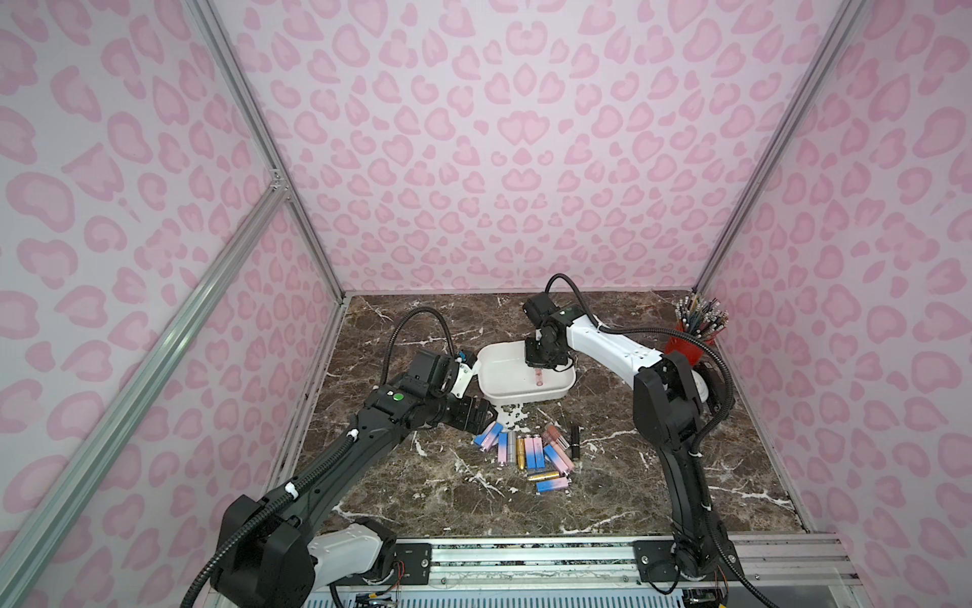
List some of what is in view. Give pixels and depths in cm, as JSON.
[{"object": "gold lipstick lying flat", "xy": [548, 475], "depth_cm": 85.3}, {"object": "bundle of pencils", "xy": [703, 319], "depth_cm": 92.3}, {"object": "aluminium base rail", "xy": [588, 568], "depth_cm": 74.9}, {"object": "pink blue lipstick", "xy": [534, 457], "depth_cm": 87.6}, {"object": "gold glitter lipstick", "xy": [520, 440], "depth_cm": 90.9}, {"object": "pink blue lipstick bottom", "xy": [560, 483], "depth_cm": 84.0}]
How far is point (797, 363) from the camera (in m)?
0.889
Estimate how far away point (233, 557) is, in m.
0.409
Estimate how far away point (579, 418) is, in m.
0.956
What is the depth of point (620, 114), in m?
0.877
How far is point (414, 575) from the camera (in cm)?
73.6
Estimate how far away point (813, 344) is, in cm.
84.9
